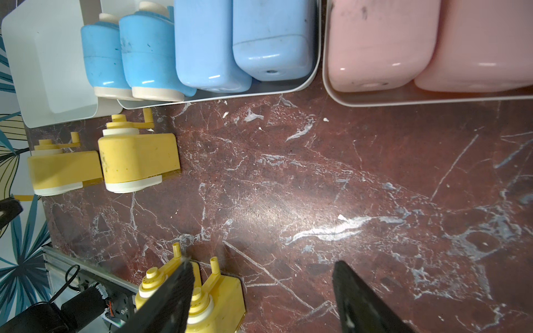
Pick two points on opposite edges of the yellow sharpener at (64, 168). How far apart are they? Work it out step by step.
Physical span ≈ 7.9 cm
Edge pixels: (58, 144), (70, 190)
Span in pixels = sqrt((70 - 58)^2 + (190 - 144)^2) = 48 px
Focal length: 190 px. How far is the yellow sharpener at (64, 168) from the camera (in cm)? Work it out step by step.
Distance from the camera = focal length * physical span / span in pixels = 190 * 7.9 / 48 = 31.3 cm
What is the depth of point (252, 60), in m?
0.134
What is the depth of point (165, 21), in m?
0.166
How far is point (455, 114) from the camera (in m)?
0.156
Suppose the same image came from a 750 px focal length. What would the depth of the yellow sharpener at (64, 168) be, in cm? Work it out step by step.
Distance from the camera = focal length * physical span / span in pixels = 750 * 7.9 / 48 = 123.4 cm
